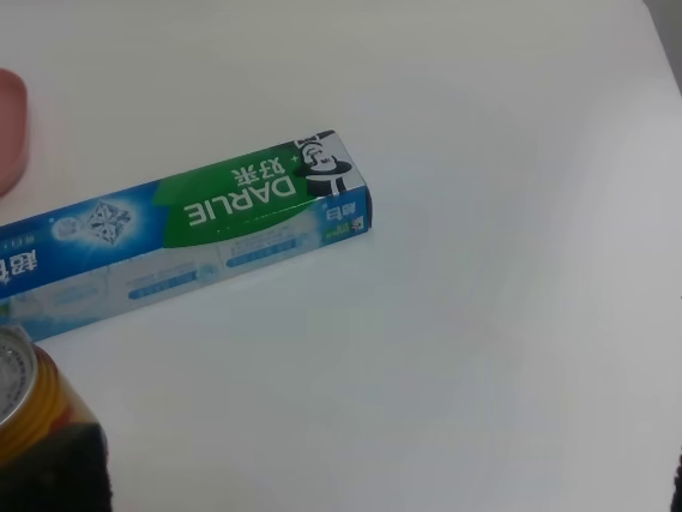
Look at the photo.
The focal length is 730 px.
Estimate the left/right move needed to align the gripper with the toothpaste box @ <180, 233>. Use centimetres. Left: 11.4 cm.
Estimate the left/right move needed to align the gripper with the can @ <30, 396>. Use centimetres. Left: 15.1 cm.
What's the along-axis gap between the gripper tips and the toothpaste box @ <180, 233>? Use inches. Approx. 12.3 in.
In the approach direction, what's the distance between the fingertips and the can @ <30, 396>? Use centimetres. Approx. 18.1 cm.
